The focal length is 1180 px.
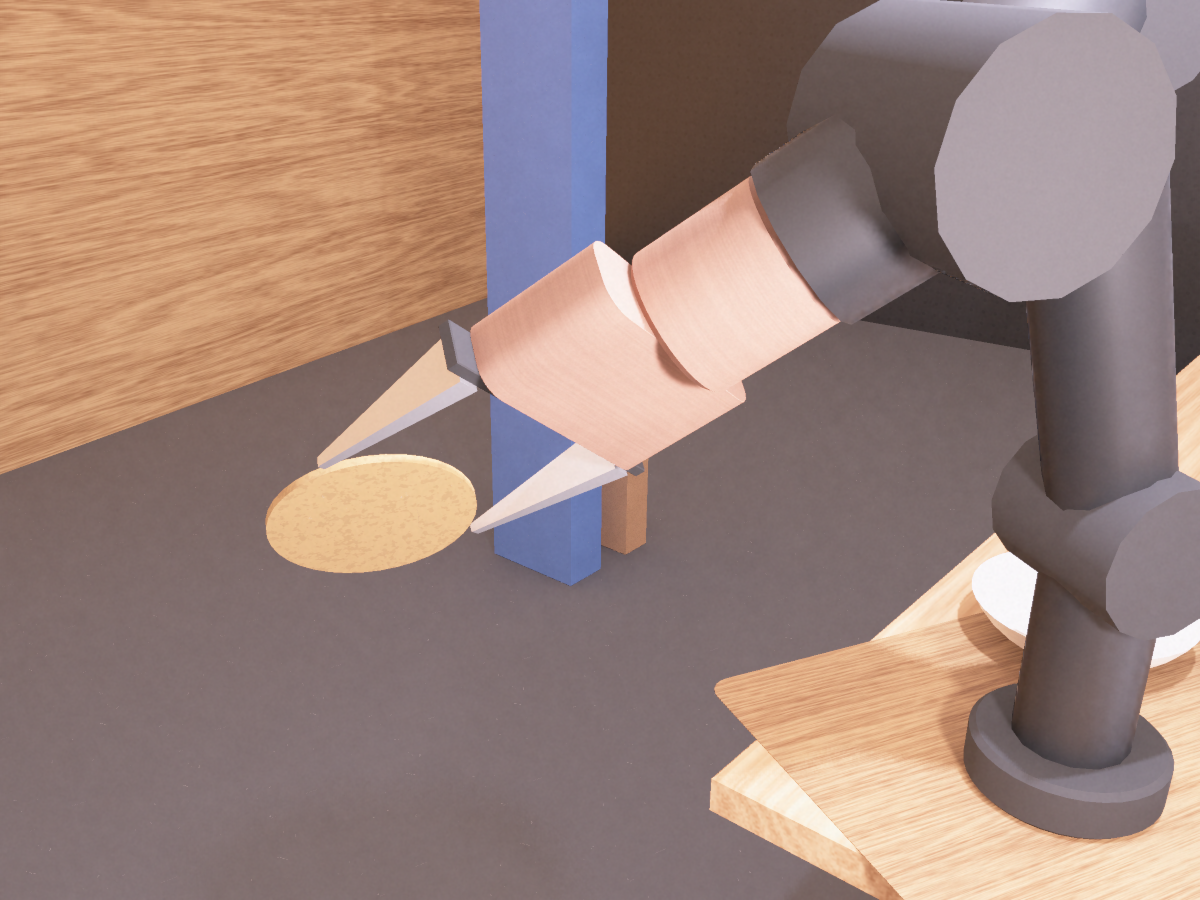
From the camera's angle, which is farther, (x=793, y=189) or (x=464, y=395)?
(x=464, y=395)

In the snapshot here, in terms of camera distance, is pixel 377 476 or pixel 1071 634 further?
pixel 1071 634

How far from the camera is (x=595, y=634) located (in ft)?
7.442

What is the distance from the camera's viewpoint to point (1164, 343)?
610mm

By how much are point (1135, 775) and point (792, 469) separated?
229.4 cm

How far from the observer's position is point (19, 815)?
1781 mm

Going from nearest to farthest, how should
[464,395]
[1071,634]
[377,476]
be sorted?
[464,395]
[377,476]
[1071,634]

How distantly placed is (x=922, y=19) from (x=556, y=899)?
1.458 m

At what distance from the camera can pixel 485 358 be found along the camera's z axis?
46.0cm

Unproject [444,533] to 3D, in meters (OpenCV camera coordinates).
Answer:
(-0.076, 0.041, 0.573)

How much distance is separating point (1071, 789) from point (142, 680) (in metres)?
1.798

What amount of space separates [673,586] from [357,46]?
210.9cm

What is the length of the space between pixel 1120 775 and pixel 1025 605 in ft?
0.827

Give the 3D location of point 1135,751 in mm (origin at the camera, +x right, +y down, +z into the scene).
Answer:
(335, 189, 738)

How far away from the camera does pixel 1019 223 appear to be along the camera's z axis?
15.34 inches

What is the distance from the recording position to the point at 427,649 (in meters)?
2.214

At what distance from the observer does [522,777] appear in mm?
1875

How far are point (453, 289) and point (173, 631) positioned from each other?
87.36 inches

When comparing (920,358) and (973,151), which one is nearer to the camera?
(973,151)

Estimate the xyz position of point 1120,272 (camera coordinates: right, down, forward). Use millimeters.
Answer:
(258, -88, 584)

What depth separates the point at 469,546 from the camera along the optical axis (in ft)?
8.515

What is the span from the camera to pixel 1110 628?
683 mm

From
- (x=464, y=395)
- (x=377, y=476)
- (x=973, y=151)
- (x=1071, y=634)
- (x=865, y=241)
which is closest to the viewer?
(x=973, y=151)
